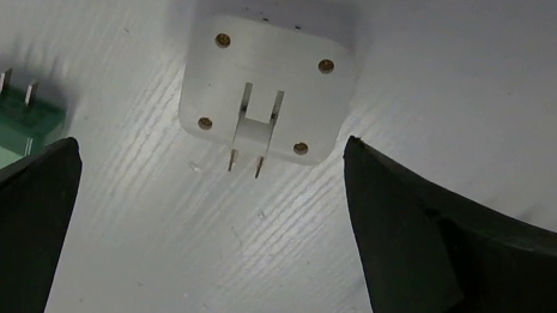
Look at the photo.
gripper needs to line up with the green plug — move left or right?
Left.
In the picture, would the white plug block at pixel (268,86) be moved right or left to get to the green plug?
Left.
